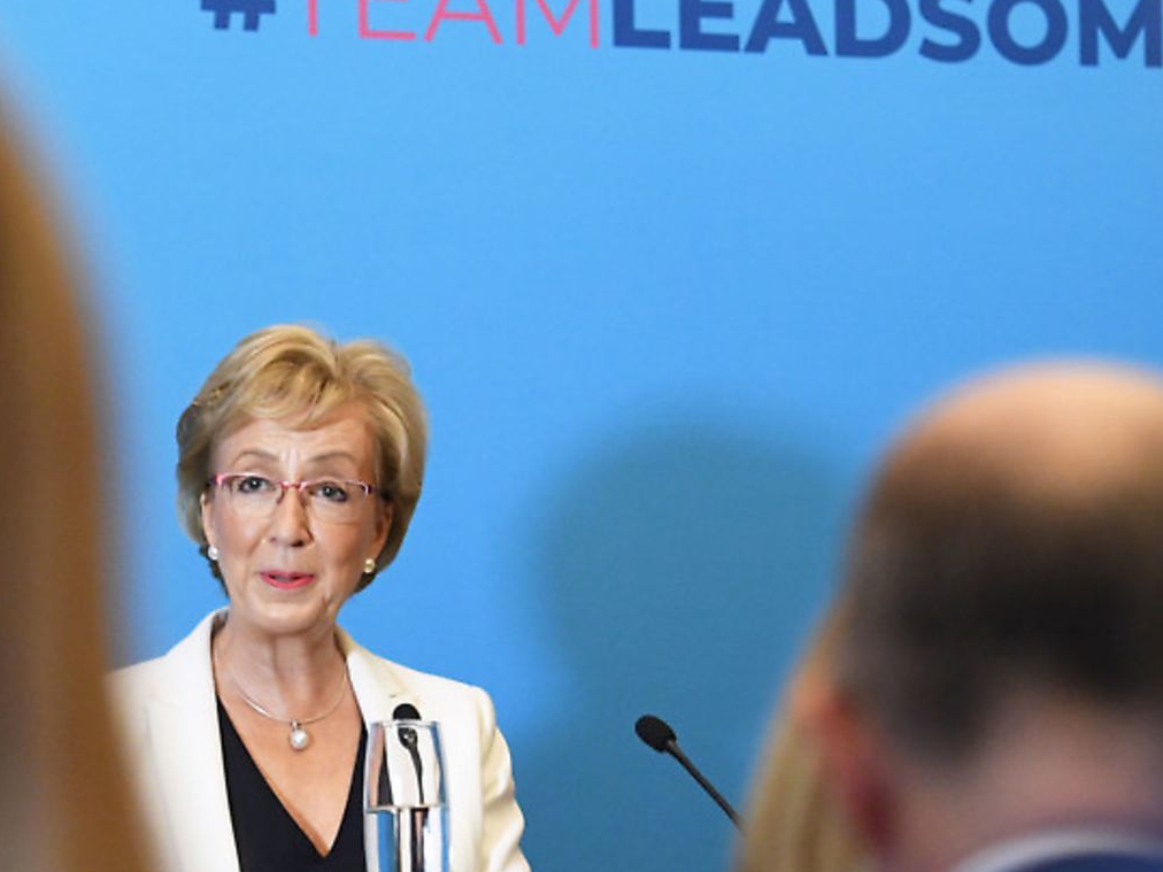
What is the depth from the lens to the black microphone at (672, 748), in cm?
896.1
